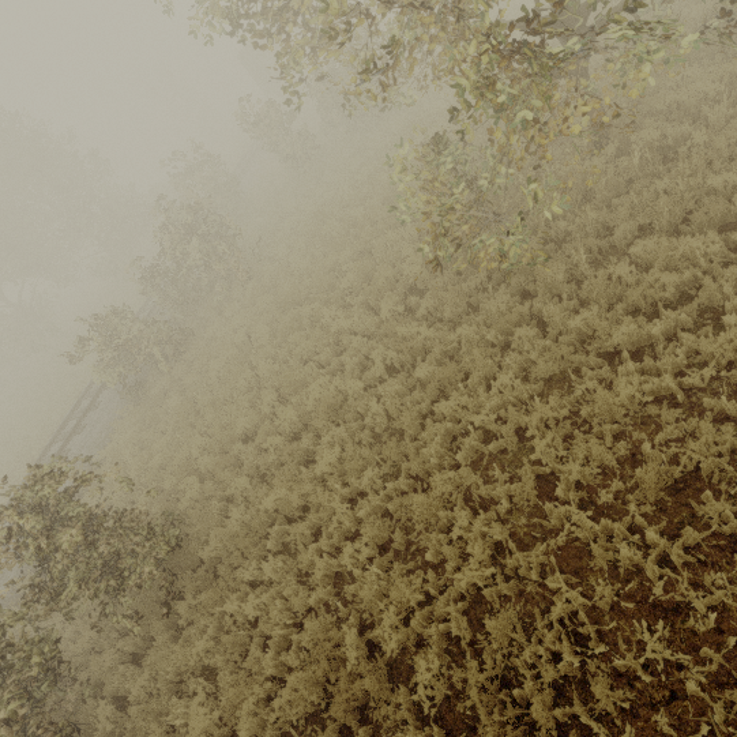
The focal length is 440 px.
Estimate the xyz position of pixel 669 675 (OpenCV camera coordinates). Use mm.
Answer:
(2971, 3012, 4362)

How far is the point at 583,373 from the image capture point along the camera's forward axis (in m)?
6.60

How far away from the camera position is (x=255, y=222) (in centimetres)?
2103

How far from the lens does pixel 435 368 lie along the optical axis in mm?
8395

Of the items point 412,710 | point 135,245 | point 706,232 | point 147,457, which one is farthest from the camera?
point 135,245

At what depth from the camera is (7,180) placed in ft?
84.0

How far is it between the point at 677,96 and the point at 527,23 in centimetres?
640

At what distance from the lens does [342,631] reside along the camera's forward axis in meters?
6.29

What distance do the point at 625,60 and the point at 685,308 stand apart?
401 cm

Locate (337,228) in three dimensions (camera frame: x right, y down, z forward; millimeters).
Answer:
(-1047, -4751, 14531)

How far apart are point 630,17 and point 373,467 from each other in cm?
1435

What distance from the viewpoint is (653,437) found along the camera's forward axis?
565cm

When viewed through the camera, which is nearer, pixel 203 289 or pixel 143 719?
pixel 143 719

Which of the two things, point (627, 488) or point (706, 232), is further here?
point (706, 232)

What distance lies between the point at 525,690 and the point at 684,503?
9.00ft

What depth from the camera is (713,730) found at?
4.00 meters

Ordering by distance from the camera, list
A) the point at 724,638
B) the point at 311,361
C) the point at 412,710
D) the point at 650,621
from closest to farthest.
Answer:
the point at 724,638
the point at 650,621
the point at 412,710
the point at 311,361

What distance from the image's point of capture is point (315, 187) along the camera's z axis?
18.6m

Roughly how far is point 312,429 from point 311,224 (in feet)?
29.4

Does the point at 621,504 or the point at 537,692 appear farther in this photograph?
the point at 621,504

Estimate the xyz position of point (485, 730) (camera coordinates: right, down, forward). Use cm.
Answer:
(128, 394, 489)

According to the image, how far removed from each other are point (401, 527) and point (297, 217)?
46.5ft

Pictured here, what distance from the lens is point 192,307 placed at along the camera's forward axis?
18.8m
